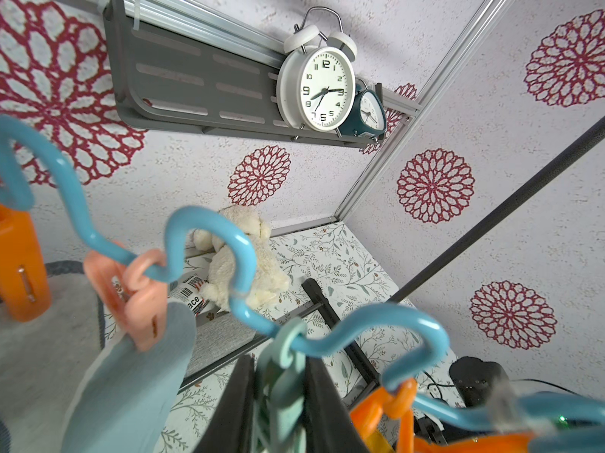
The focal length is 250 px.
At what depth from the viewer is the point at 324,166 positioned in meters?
0.76

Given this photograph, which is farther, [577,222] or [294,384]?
[577,222]

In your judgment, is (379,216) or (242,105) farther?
(379,216)

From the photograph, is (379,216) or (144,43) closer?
(144,43)

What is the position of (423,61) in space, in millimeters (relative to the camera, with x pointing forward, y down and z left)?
(683, -407, -315)

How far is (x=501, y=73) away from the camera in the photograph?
0.68 metres

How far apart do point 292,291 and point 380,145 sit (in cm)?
55.5

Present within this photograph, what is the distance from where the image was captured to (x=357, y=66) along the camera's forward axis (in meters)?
0.54

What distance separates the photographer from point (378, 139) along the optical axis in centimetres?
55.0

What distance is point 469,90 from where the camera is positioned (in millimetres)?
732

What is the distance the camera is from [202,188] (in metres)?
0.51

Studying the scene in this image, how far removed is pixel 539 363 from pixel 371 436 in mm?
677

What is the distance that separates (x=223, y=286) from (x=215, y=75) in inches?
12.77

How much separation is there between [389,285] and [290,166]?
1.649ft

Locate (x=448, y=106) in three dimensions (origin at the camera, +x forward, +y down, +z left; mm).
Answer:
(771, -333, -425)

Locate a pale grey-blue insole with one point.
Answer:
(129, 384)

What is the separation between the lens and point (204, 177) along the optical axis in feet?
1.64

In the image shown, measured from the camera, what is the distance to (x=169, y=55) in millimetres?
273
